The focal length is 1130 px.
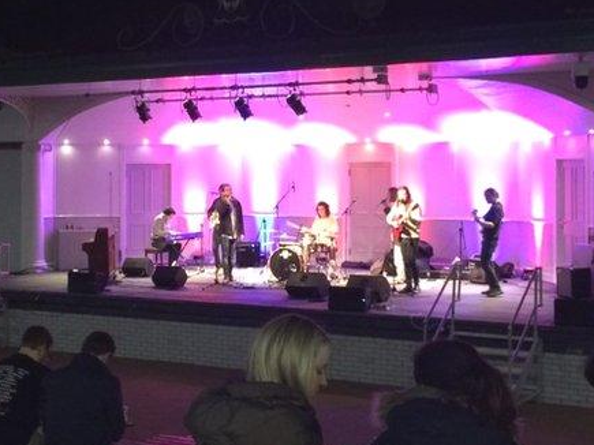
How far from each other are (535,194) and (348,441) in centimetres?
981

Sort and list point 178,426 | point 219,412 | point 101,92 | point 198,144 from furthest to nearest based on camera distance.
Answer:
point 198,144 > point 101,92 > point 178,426 > point 219,412

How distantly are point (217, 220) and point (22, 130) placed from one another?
3885 millimetres

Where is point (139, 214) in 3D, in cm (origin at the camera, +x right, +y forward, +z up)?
(-316, 2256, 15)

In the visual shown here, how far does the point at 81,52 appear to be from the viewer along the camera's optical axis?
59.1 feet

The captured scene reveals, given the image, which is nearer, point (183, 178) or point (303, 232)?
point (303, 232)

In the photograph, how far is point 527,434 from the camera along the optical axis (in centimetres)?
1155

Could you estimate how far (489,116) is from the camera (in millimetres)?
19575

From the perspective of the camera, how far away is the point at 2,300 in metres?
17.3

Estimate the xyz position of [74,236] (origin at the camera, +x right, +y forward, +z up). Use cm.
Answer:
(-409, 2056, -26)

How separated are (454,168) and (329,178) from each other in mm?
2457

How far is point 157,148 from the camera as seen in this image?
888 inches

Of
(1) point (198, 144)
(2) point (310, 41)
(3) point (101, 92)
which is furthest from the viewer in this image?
(1) point (198, 144)

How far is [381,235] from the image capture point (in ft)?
70.0

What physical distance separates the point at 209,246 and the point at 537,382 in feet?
33.8

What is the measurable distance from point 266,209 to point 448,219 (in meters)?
3.69

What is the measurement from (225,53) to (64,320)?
15.4ft

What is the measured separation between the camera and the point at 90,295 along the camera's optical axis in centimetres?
1659

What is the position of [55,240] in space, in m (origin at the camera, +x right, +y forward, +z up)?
(-4.37, 20.23, -0.33)

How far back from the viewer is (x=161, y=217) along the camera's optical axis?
19.6m

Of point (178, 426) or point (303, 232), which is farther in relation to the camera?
point (303, 232)

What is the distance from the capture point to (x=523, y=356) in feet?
44.3

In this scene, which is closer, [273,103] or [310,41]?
[310,41]
